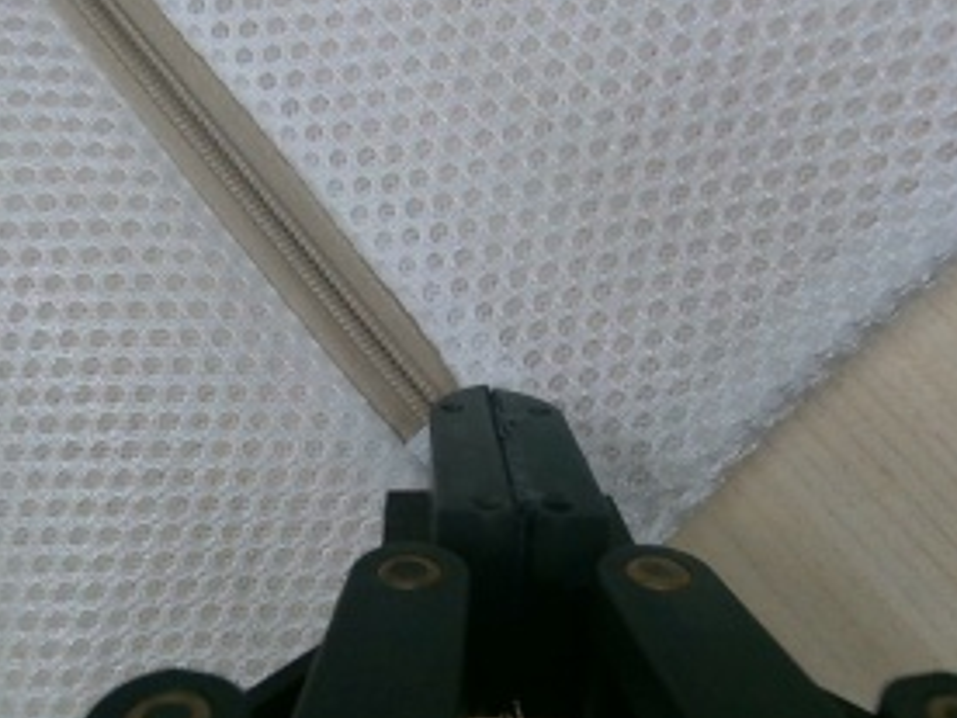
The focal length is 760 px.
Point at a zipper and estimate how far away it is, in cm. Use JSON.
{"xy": [220, 147], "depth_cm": 11.9}
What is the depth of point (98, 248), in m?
0.122
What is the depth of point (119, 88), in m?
0.123
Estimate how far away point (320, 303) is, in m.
0.115
